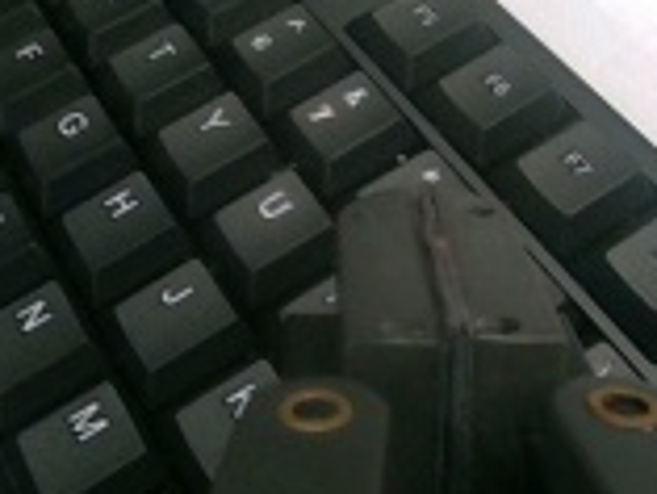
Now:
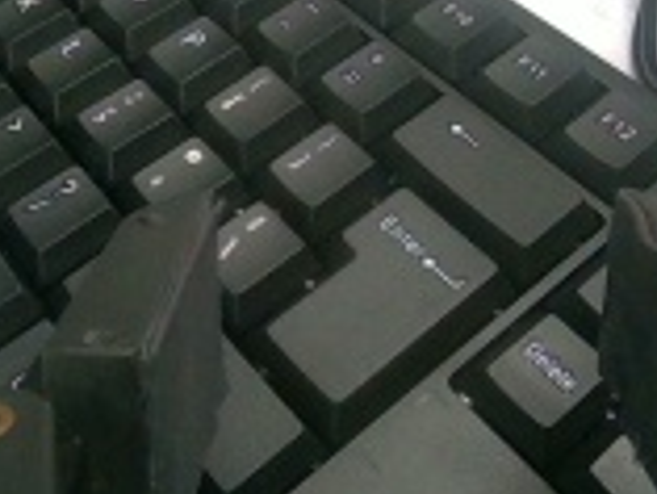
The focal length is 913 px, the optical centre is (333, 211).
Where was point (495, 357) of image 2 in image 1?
out of view
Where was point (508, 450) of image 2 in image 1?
out of view
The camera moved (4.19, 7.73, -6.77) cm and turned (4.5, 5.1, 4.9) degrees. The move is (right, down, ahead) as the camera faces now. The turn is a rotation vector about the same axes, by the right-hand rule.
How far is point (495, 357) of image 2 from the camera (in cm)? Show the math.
In image 1: out of view, so can't triangulate
Depth by eye: about 13.1 cm
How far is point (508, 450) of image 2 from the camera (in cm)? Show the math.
In image 1: out of view, so can't triangulate
Depth by eye: about 12.6 cm
